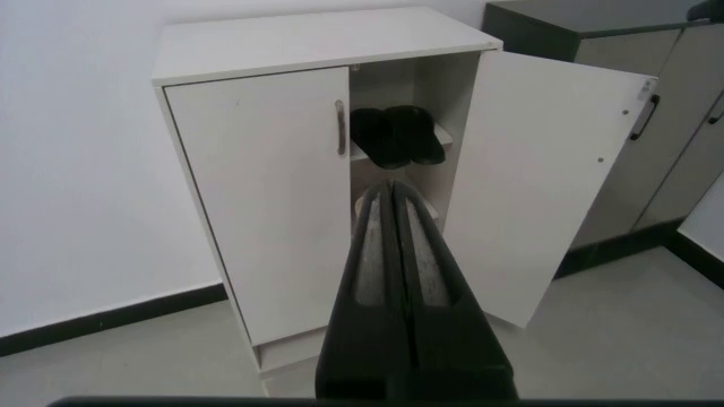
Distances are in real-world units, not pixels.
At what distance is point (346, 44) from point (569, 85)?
29.9cm

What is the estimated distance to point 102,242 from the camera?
0.782 meters

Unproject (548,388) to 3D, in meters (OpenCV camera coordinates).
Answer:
(0.428, 0.413, 0.848)

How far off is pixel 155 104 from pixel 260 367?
1.914 feet

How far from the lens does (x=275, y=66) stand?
424 mm

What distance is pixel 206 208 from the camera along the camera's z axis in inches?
20.09

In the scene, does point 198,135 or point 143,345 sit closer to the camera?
point 198,135

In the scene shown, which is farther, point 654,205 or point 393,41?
point 654,205

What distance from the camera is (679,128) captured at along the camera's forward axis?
802mm

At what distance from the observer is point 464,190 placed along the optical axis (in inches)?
26.37

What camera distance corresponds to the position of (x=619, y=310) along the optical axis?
1006 mm

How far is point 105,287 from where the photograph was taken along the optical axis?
85.4cm

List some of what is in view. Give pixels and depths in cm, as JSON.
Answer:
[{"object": "black slippers", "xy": [396, 133], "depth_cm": 65.2}]

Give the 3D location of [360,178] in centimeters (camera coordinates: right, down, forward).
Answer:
(0.0, -6.8, 86.6)

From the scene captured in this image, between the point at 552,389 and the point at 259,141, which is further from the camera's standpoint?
the point at 552,389

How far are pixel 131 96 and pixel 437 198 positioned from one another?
1.931 ft

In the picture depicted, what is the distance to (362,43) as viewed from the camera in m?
0.491

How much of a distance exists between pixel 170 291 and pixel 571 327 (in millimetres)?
1024
